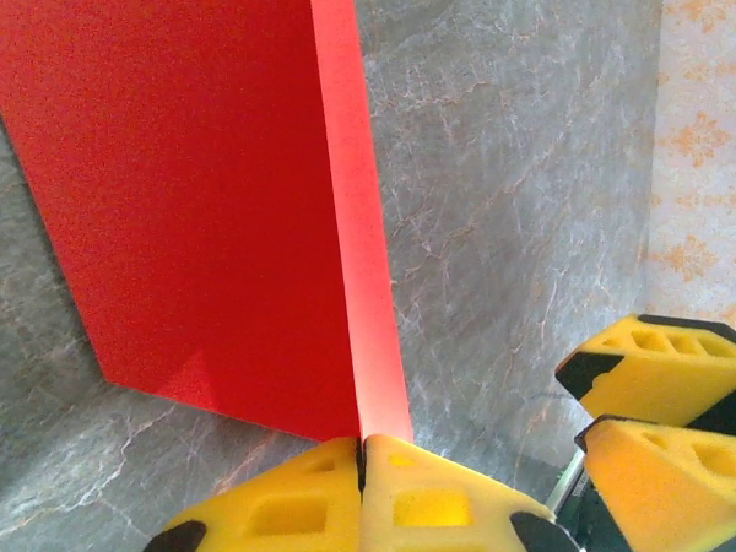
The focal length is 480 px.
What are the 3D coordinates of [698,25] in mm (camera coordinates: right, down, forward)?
(356, -270, 518)

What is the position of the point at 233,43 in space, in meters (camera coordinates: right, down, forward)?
(-0.018, -0.032, 0.066)

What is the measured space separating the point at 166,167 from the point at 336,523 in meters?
0.058

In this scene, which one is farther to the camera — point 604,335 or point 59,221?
point 604,335

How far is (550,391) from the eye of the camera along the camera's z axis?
0.329 m

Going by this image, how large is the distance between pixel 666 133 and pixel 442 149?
50.3cm

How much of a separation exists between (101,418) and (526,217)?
0.227 m

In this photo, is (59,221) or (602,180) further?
(602,180)

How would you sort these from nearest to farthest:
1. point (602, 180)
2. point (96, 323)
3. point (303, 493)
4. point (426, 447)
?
point (303, 493) < point (96, 323) < point (426, 447) < point (602, 180)

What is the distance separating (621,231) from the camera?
0.444 metres

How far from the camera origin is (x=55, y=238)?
0.287ft

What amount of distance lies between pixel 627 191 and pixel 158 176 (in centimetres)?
46.3

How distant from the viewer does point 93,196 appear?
82 millimetres

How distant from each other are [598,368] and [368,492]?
0.125m

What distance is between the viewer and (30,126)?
0.263 feet

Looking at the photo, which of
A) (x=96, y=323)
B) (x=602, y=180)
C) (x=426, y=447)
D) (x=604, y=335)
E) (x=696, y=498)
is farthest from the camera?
(x=602, y=180)

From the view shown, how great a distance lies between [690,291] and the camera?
597mm

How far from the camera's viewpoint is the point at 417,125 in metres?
0.177

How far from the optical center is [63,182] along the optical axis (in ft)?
0.270

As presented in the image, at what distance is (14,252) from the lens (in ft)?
0.279

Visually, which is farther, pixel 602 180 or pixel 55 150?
pixel 602 180

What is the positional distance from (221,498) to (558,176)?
28.6 cm

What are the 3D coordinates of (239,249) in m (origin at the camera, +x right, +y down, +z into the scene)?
(-0.021, -0.004, 0.077)
